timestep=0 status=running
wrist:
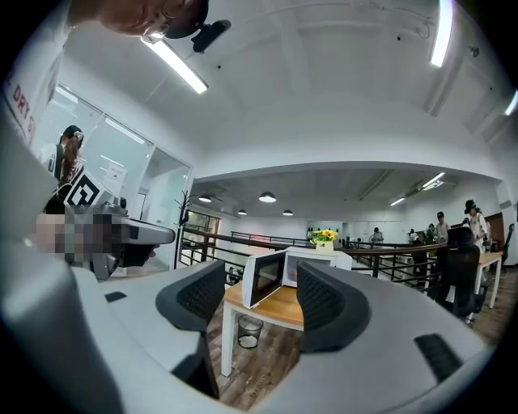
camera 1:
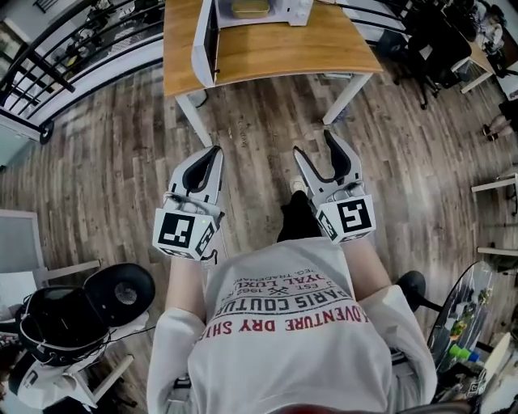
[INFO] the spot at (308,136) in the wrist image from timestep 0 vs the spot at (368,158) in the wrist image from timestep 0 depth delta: 1.3 feet.
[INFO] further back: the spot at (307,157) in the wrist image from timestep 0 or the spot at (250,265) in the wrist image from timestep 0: The spot at (307,157) in the wrist image from timestep 0.
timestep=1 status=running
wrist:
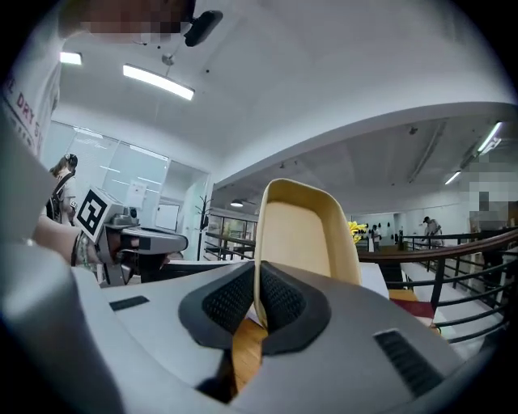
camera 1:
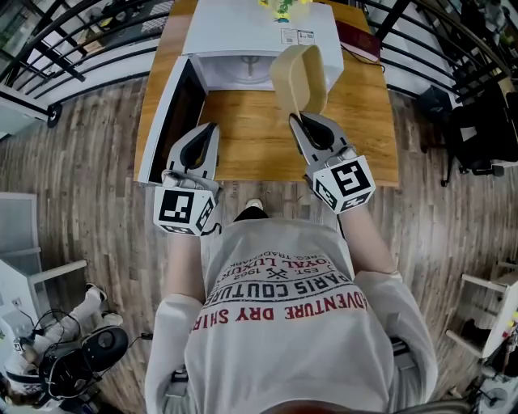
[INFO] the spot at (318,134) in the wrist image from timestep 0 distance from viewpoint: 4.7 feet.
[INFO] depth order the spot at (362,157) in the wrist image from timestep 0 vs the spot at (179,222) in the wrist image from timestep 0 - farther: The spot at (179,222) in the wrist image from timestep 0.
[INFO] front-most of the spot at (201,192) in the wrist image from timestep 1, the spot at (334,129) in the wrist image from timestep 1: The spot at (334,129) in the wrist image from timestep 1.
